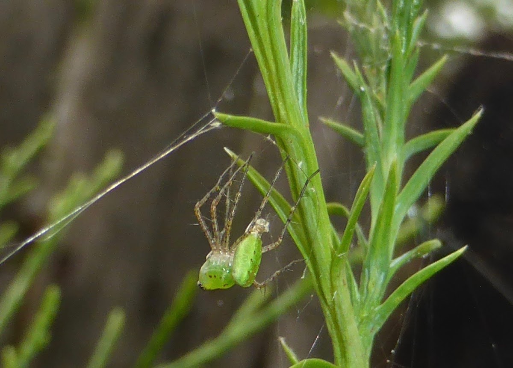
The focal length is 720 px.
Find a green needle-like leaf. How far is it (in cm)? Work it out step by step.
Pixel: (379, 246)
Endpoints: (367, 310), (395, 162)
Size in pixels = √((395 − 367)² + (310 − 162)²) = 151 px
Actual size ≈ 1.5 cm
Depth = focal length × actual size / size in pixels = 720 × 1.5 / 151 = 7.2 cm
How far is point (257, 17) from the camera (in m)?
0.07
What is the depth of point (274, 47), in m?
0.07
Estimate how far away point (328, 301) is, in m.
0.07
